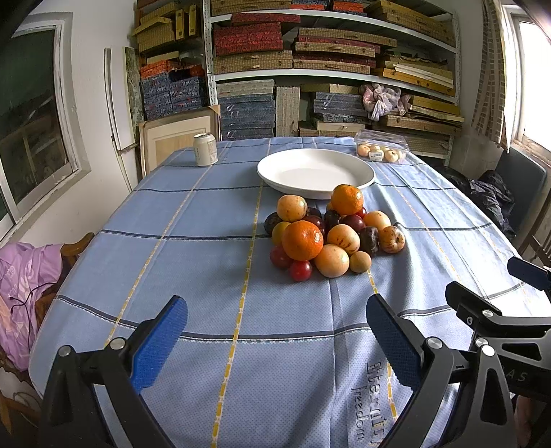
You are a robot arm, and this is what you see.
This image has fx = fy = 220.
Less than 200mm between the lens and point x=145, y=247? no
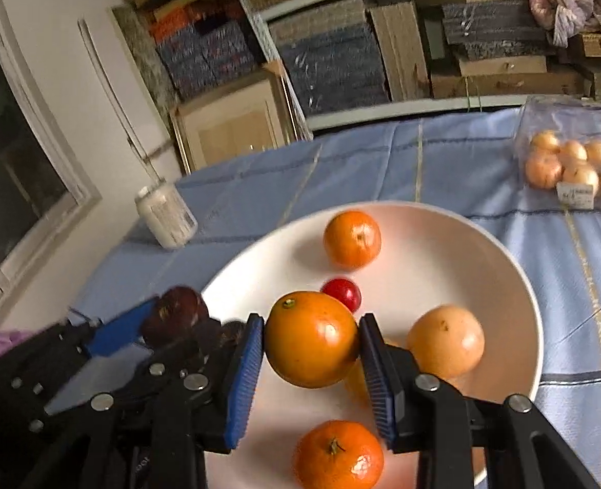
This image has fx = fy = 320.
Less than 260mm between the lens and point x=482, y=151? no
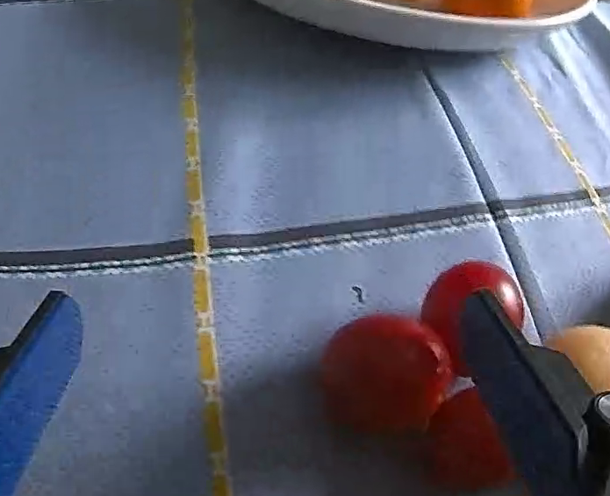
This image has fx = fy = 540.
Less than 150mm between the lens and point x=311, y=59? no
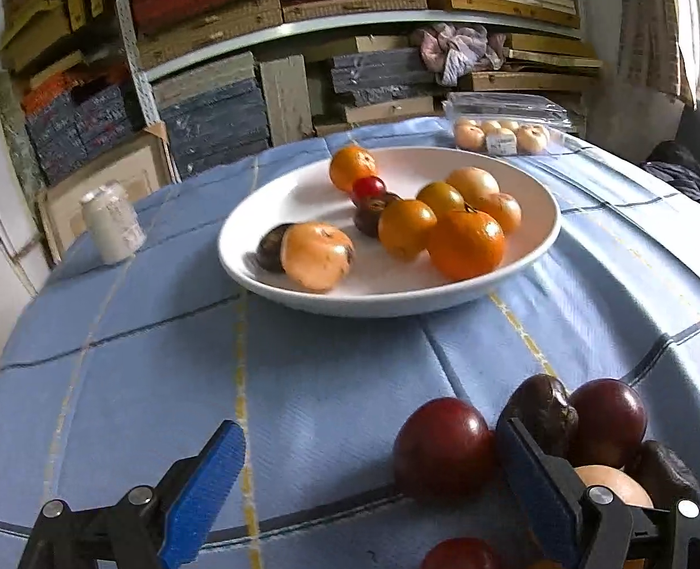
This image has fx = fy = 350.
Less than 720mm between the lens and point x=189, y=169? no
